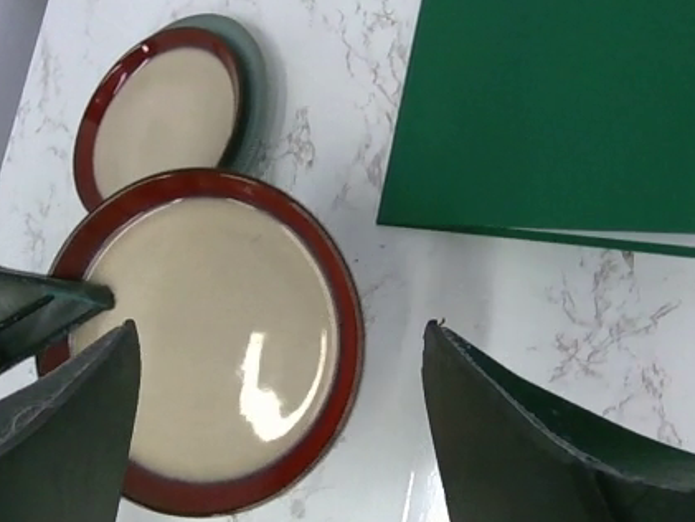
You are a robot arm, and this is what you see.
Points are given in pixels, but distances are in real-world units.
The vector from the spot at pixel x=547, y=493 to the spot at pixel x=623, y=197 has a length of 32 centimetres.
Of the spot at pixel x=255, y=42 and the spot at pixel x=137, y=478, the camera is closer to the spot at pixel x=137, y=478.
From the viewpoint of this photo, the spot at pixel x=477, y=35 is 47 centimetres away.
